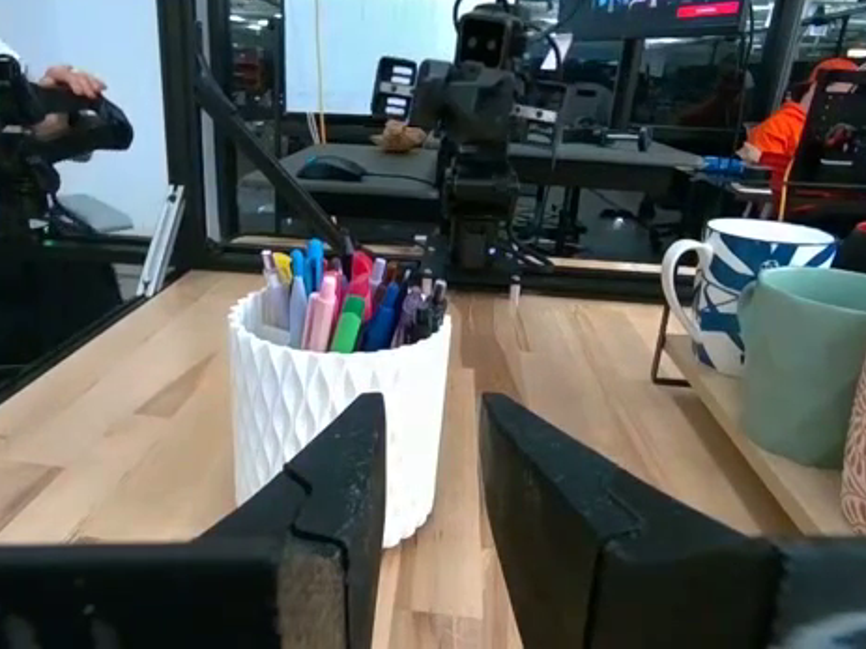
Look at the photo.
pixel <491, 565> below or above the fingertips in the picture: Below.
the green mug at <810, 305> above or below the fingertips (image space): Above.
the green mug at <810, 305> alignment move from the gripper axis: Right 0.222 meters, down 0.055 meters.
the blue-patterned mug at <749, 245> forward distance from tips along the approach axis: 0.315 meters.
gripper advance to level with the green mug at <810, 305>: 0.214 meters.
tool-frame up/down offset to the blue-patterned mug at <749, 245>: Down 0.047 meters.
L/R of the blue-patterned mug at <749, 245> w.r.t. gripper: Right.
